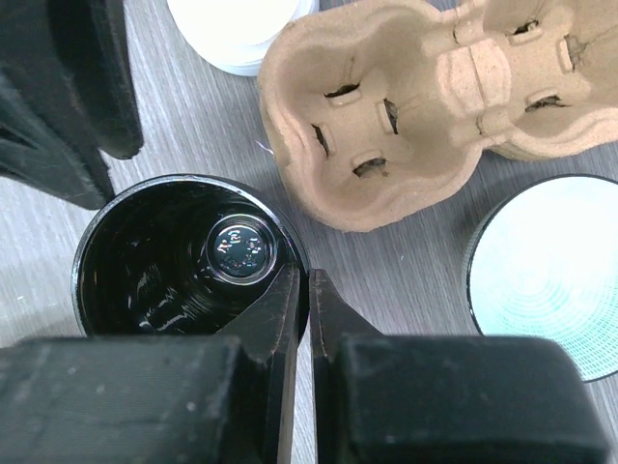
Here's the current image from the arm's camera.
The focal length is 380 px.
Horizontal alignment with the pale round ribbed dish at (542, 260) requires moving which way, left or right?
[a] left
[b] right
b
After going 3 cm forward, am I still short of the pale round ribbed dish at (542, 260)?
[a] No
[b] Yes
b
